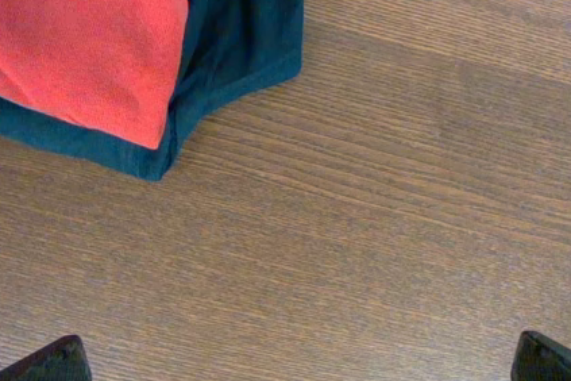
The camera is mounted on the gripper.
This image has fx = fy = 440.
<question>gripper has to go right for the red garment at (56, 30)? True or false?</question>
<answer>False</answer>
<question>How far above or below the gripper's pointing line is the red garment at (56, 30) in the wrist camera image? [centimeters] Roughly is fine. Answer in a sentence.</question>
<answer>In the wrist view, the vertical jog that puts the tool tip in line with the red garment at (56, 30) is 6 centimetres up.</answer>
<question>how far do I still have to push forward to be even with the red garment at (56, 30)
[centimeters] Roughly is fine. Answer in a sentence.</question>
<answer>The axial distance from the jaws to the red garment at (56, 30) is 10 centimetres.</answer>
<question>How far forward, along the gripper's axis, is the dark garment at (245, 19) from the tips of the jaws? [centimeters] Roughly is fine. Answer in a sentence.</question>
<answer>The along-axis distance from the fingertips to the dark garment at (245, 19) works out to 20 centimetres.</answer>
